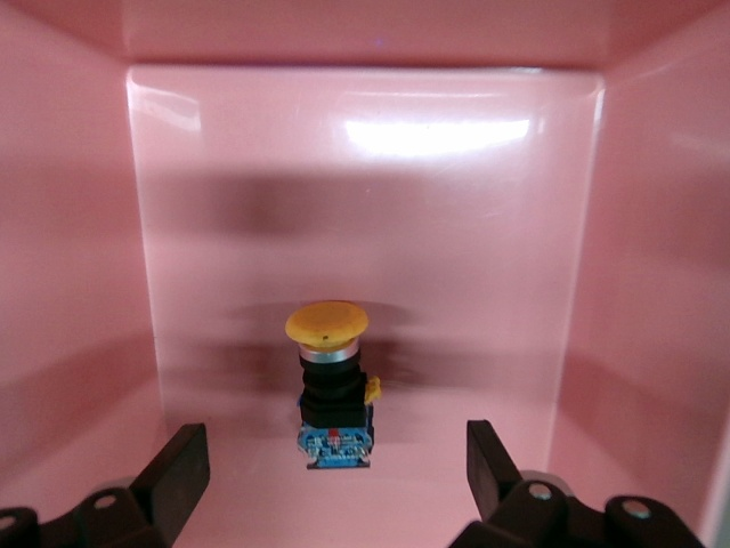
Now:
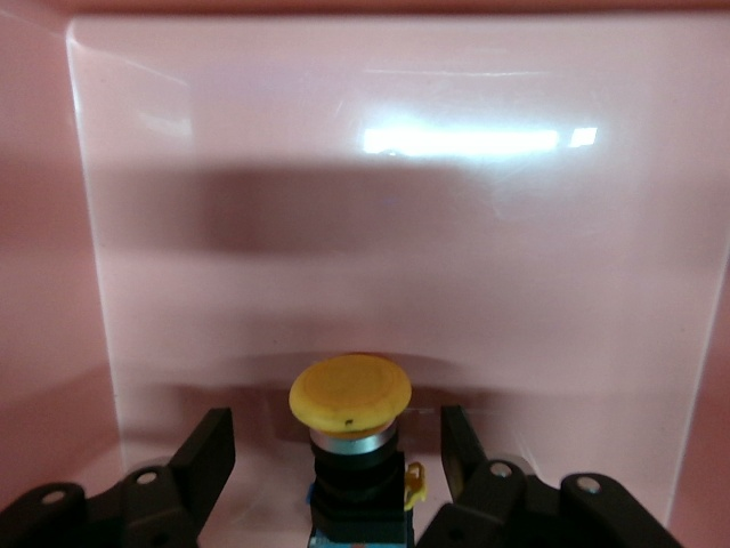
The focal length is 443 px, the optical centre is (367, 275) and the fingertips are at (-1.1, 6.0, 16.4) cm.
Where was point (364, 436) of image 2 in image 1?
[336, 350]
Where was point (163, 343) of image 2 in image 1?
[193, 299]
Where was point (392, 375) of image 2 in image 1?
[356, 312]
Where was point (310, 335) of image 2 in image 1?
[300, 289]
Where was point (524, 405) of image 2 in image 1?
[449, 339]
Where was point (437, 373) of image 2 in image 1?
[388, 315]
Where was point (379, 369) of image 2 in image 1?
[347, 308]
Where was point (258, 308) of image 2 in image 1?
[262, 271]
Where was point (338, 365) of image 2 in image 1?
[319, 307]
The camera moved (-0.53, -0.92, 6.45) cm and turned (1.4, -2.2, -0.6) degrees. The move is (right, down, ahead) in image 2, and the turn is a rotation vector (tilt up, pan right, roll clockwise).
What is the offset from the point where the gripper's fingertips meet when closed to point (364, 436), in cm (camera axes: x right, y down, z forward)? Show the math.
In image 1: (336, 350)
Lens distortion: small
Corrected for the turn = (336, 350) rotated by (-1.4, 2.2, 0.6) degrees = (352, 361)
Parallax in y = 361 - 436 = -75 px
Pixels from centre = 361 - 275 = 86 px
Depth = (focal length * move down - pixels from centre * move ahead) / parallax = (443 * (-0.92) - 86 * 6.45) / (-75) = (-407.56 - 554.7) / (-75) = -962.26 / (-75) = 12.8 cm
Right of the camera = (x - centre x) * depth / focal length = (364 - 367) * 12.8 / 443 = -0.1 cm
Down from the camera = (y - centre y) * depth / focal length = (436 - 275) * 12.8 / 443 = 4.7 cm
From the fingertips = (right, down, depth) - fingertips = (-0.1, 4.7, 12.8) - (-1.1, 6.0, 16.4) = (1.0, -1.3, -3.6) cm
Is that point where the fingertips would close? maybe
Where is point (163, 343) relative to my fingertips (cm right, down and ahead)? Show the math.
In image 1: (193, 299)
Lens distortion: small
Corrected for the turn = (193, 299) rotated by (-1.4, 2.2, 0.6) degrees = (212, 308)
Parallax in x = 212 - 163 = 49 px
Pixels from centre = 212 - 367 = -155 px
Depth = (focal length * move right - pixels from centre * move ahead) / parallax = (443 * (-0.53) - (-155) * 6.45) / 49 = (-234.79 - (-999.75)) / 49 = 764.96 / 49 = 15.6 cm
Right of the camera = (x - centre x) * depth / focal length = (163 - 367) * 15.6 / 443 = -7.2 cm
Down from the camera = (y - centre y) * depth / focal length = (343 - 275) * 15.6 / 443 = 2.4 cm
From the fingertips = (right, down, depth) - fingertips = (-7.2, 2.4, 15.6) - (-1.1, 6.0, 16.4) = (-6.1, -3.6, -0.8) cm
Is that point where the fingertips would close? no
